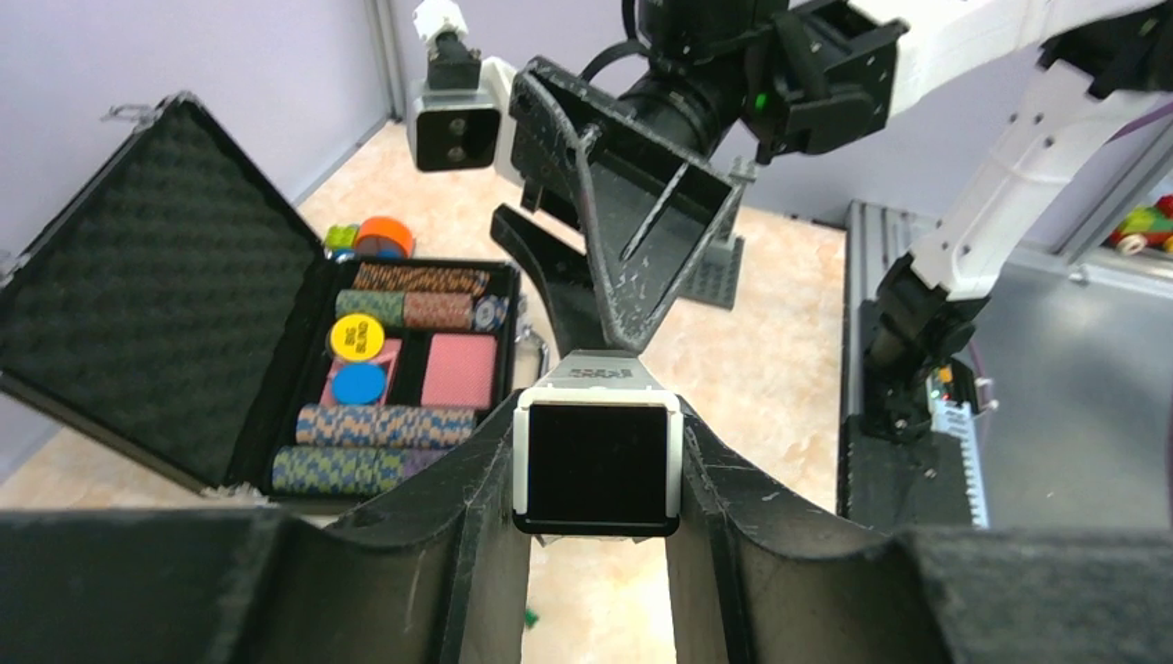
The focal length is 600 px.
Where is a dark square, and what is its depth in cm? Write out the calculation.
Position in the image: (596, 443)
Edge pixels: (528, 463), (665, 466)
Size in the image = √((665 - 528)² + (466 - 463)²) = 137 px
True size ≈ 2.4 cm
Distance from the camera = focal length · true size / size in the image = 600 · 2.4 / 137 = 10.5 cm
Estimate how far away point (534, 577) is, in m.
0.494
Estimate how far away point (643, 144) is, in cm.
23.6
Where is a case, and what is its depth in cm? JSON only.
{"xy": [173, 287], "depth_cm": 48.1}
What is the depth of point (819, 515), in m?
0.077
